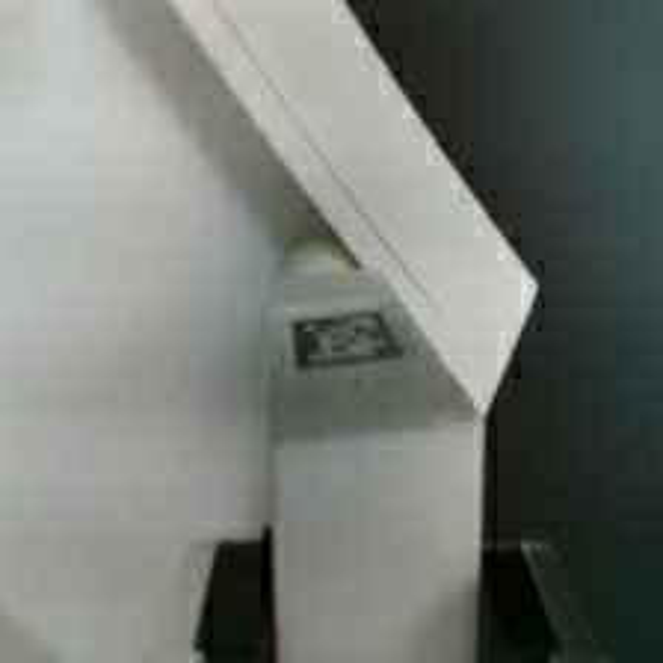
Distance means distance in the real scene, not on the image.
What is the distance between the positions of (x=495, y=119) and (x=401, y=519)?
0.114 metres

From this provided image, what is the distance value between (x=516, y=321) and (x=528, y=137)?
0.044 meters

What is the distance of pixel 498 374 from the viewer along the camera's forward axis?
13.7 centimetres

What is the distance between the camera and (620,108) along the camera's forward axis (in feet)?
0.527

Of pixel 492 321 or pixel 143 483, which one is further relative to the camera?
pixel 143 483

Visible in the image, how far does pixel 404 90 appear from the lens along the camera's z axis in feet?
0.500

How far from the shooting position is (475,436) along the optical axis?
0.067 m

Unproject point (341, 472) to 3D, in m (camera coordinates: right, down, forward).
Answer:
(0.001, 0.011, 0.065)

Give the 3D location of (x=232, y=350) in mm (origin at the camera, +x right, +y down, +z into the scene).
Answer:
(-35, 5, 155)

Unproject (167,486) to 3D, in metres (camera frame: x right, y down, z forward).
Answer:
(-0.057, 0.031, 0.159)

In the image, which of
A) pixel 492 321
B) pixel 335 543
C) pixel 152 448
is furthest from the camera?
pixel 152 448

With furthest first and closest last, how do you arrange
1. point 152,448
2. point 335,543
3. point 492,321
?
point 152,448 > point 492,321 > point 335,543

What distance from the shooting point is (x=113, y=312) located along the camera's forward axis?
0.150 meters

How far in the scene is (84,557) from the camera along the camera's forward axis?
0.520 feet

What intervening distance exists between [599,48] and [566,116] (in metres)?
0.016

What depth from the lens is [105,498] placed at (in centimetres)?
15.7

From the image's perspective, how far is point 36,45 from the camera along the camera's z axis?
0.451 ft

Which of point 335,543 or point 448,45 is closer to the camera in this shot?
point 335,543

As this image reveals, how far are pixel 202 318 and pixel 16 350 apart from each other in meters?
0.058

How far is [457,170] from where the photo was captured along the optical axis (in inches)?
6.20

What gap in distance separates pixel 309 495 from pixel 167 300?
101 mm

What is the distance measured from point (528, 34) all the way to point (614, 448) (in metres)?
0.093
